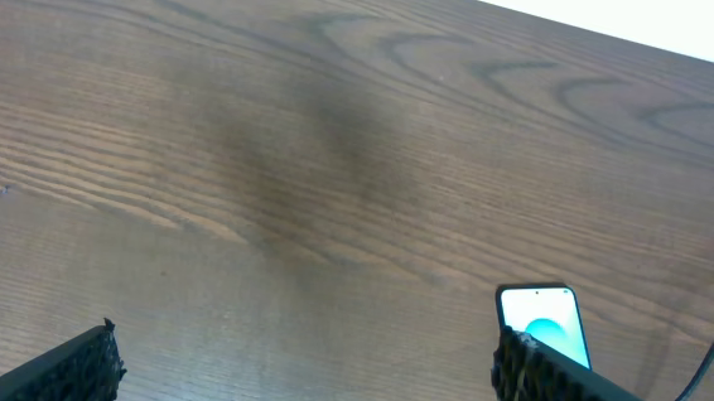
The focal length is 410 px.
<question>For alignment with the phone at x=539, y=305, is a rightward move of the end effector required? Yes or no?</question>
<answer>Yes</answer>
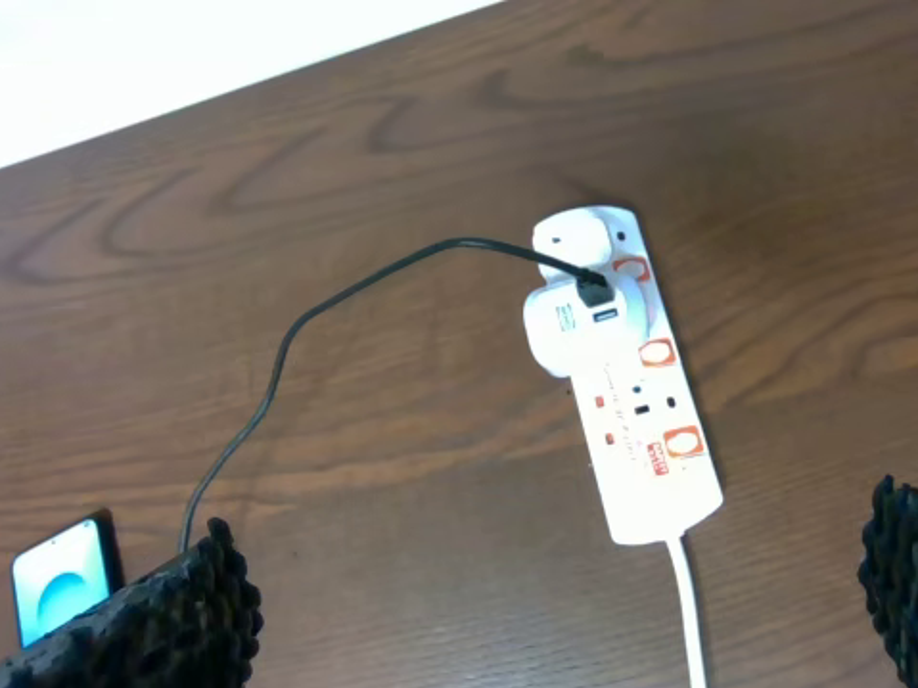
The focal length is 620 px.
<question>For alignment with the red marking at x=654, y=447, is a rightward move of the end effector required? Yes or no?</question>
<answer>Yes</answer>
